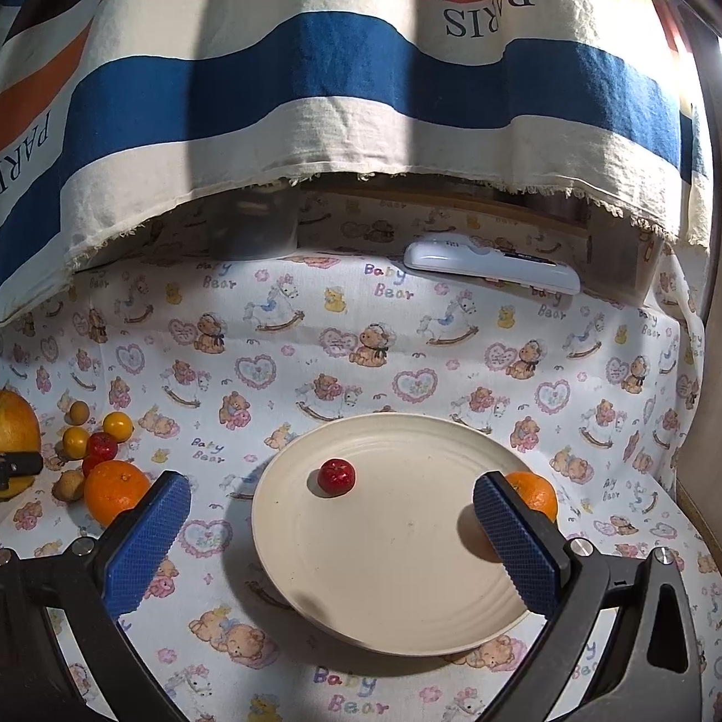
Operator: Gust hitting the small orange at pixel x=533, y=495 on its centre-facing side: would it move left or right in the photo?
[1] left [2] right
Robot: 2
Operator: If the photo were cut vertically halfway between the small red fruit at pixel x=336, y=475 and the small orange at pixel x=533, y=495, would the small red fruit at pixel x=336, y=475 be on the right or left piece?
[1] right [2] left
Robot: 2
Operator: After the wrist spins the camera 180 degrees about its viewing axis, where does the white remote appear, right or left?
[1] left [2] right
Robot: 1
